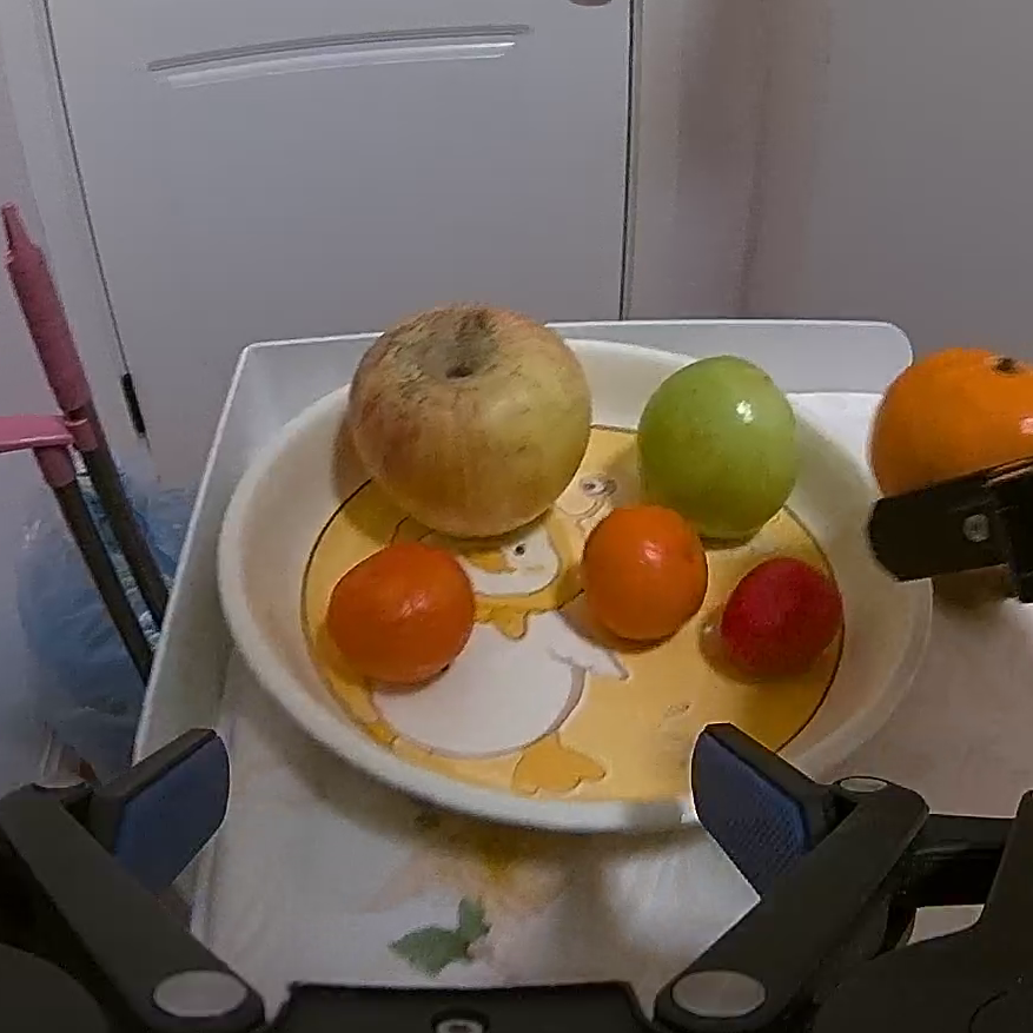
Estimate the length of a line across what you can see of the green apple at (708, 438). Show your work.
True size ≈ 5.4 cm
Endpoints: (650, 397), (790, 497)
Size in pixels = √((790 - 650)² + (497 - 397)²) = 172 px
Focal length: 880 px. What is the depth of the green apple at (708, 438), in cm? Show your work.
Depth = focal length × true size / size in pixels = 880 × 5.4 / 172 = 27.6 cm
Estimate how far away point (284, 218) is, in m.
1.152
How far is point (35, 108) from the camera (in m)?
0.989
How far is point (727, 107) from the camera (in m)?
1.071
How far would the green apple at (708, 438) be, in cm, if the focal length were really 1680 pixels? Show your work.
Depth = focal length × true size / size in pixels = 1680 × 5.4 / 172 = 52.7 cm
